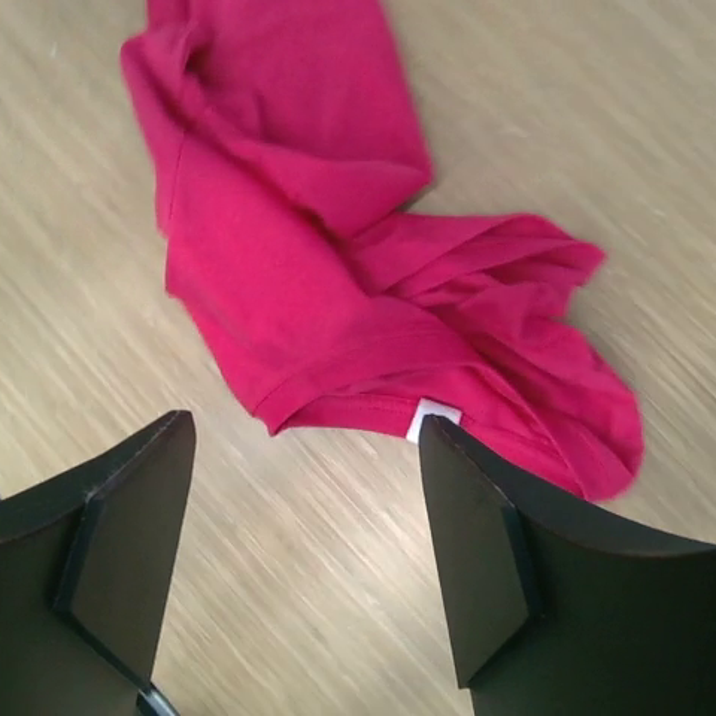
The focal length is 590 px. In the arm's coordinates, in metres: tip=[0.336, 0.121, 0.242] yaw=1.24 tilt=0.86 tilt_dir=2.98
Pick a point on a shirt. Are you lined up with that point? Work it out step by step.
Shirt: at (327, 269)
Spot straight below the gripper: (373, 380)
Gap right in the picture ≈ -0.025 m
Gap up in the picture ≈ 0.061 m
Picture right, in the arm's axes = (cos(yaw), sin(yaw)) = (cos(1.24), sin(1.24)) = (0.325, 0.946)
Picture up, in the arm's axes = (-sin(yaw), cos(yaw)) = (-0.946, 0.325)
Move = gap right * picture right + gap up * picture up = -0.025 * (0.325, 0.946) + 0.061 * (-0.946, 0.325) = (-0.066, -0.004) m
New position = tip + move = (0.336, 0.121) + (-0.066, -0.004) = (0.270, 0.117) m
Length of the move = sqrt((-0.066)^2 + (-0.004)^2) = 0.066 m
Lined up (within 0.02 m)? 0.066 >= 0.02, so no
